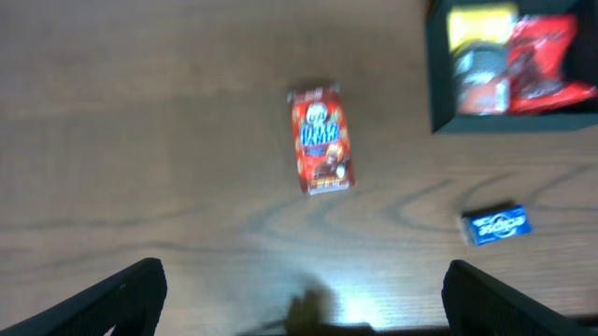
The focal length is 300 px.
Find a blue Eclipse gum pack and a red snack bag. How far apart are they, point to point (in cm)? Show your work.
Blue Eclipse gum pack: pixel (503, 223), depth ≈ 40.9 cm
Red snack bag: pixel (322, 147), depth ≈ 42.2 cm
Gap in the image plane ≈ 26.6 cm
Depth gap = 42.2 - 40.9 = 1.3 cm
Distance = √(gap in the image plane² + depth gap²) = √(26.6² + 1.3²) = 26.6 cm
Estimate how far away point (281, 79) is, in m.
0.488
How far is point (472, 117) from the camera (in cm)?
37.3
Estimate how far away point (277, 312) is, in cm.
43.7
